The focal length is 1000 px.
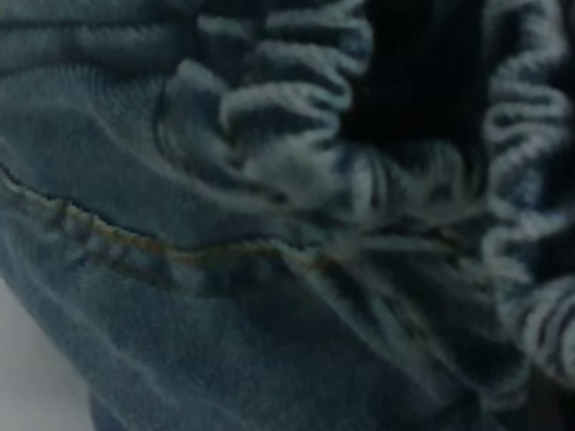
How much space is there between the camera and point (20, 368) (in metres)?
0.334

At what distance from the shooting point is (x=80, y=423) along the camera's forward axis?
13.42 inches

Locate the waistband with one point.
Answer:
(397, 87)

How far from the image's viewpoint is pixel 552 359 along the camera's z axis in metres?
0.103

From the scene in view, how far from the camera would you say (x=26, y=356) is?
13.22 inches

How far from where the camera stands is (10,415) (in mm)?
328
